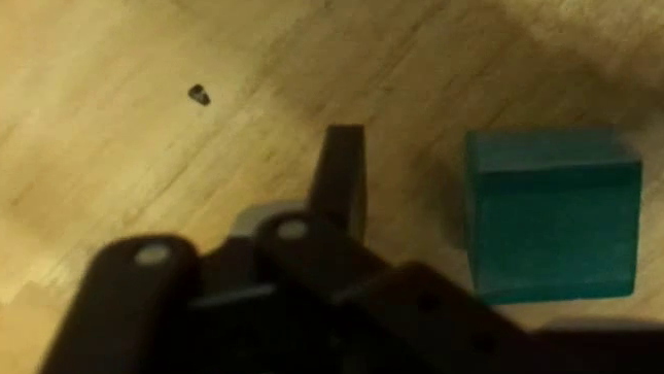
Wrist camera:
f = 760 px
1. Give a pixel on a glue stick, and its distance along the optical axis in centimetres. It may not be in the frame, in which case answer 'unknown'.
unknown
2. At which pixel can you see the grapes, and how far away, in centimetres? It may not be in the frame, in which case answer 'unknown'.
unknown
